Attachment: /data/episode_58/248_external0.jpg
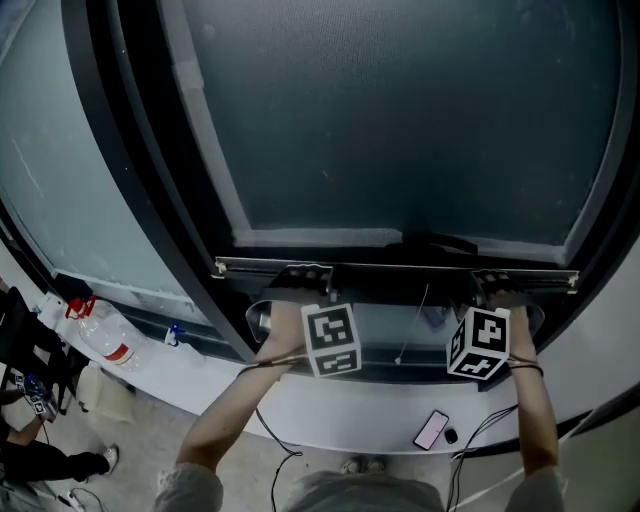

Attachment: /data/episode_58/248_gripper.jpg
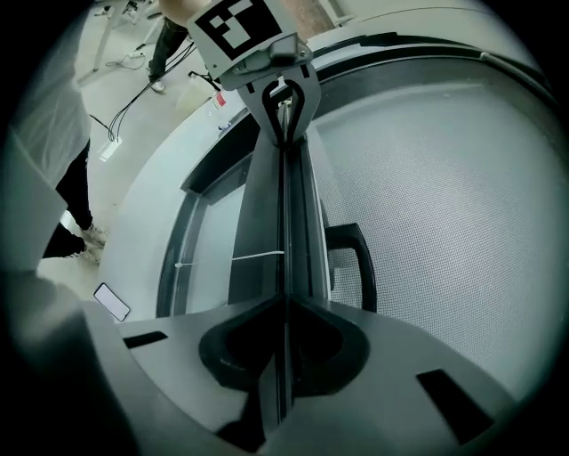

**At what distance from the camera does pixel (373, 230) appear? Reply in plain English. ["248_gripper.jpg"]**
158 mm, roughly.

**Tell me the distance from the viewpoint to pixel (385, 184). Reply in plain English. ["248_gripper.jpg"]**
I'd estimate 168 mm.

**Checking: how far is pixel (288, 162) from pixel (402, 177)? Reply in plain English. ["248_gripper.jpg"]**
Around 170 mm.

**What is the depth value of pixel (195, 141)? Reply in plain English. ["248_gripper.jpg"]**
It's about 707 mm away.

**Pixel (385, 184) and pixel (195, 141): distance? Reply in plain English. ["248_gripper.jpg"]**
It's about 1062 mm.

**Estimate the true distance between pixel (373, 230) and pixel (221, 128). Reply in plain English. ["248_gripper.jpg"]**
Around 1006 mm.

